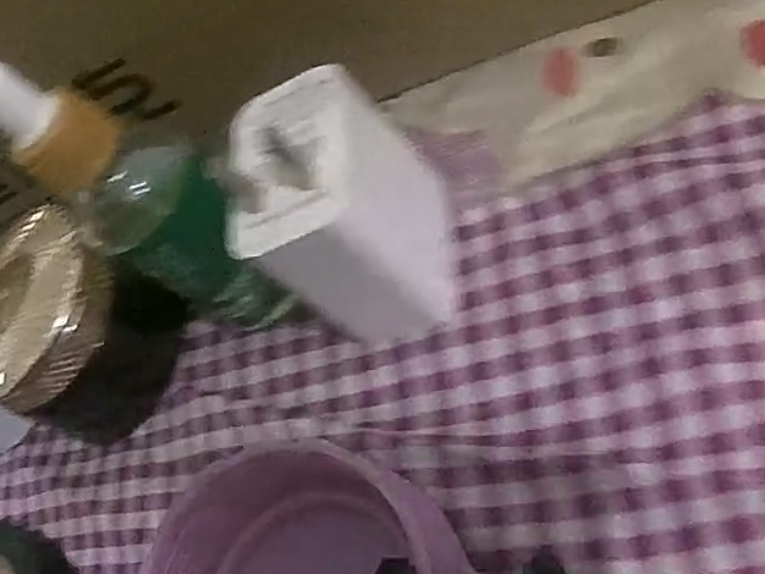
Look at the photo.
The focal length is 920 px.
How far away does the white charger sit from the point where this was shot?
Options: 35cm | 17cm | 8cm
17cm
Measure the width of the white charger from the image.
Options: 6cm | 4cm
6cm
